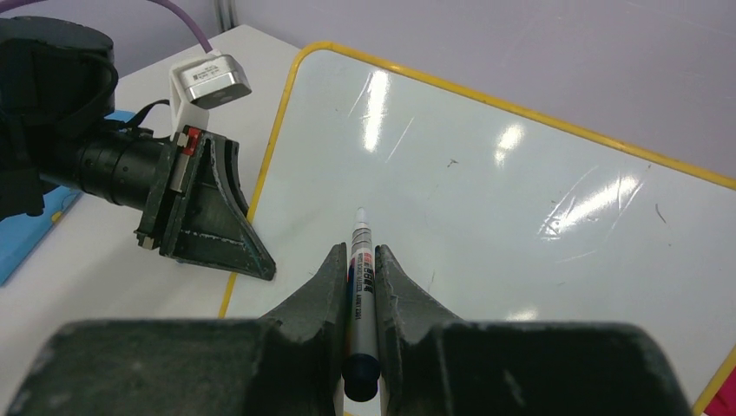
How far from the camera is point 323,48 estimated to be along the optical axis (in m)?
0.269

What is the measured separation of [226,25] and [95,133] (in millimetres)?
634

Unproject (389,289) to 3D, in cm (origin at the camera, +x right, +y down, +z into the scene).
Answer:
(0.6, 2.1, 9.7)

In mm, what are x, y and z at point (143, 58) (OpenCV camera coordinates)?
(-411, -279, 688)

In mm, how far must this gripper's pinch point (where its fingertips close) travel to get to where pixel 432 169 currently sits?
128

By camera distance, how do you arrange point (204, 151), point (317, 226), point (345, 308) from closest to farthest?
point (345, 308)
point (204, 151)
point (317, 226)

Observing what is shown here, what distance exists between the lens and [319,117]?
10.93 inches

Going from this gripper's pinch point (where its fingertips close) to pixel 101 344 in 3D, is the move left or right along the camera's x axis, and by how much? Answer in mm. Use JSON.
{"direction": "left", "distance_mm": 22}

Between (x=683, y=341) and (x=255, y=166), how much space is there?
1.561ft

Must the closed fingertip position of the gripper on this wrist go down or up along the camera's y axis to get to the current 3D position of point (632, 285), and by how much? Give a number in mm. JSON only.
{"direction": "down", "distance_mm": 31}

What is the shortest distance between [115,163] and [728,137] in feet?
2.234

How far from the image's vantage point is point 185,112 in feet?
0.859

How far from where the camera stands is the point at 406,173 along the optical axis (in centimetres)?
26.6

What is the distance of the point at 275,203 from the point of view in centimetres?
30.2

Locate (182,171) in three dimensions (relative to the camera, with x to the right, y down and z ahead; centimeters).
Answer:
(-13.0, -2.7, 26.4)

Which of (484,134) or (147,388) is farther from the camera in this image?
(484,134)

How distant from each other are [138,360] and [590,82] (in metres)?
0.621

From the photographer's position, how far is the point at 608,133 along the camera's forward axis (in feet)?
1.800

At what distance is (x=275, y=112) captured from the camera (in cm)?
60.9

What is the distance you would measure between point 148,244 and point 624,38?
1.893 ft

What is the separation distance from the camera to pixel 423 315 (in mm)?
79

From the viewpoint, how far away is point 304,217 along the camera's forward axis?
0.974ft

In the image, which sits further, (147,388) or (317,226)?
(317,226)

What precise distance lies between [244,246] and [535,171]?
214 millimetres

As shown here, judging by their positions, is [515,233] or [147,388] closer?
[147,388]

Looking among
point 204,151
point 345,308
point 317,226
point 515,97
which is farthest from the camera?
point 515,97

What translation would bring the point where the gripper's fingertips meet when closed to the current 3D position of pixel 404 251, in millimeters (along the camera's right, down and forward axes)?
(29, 14, 126)
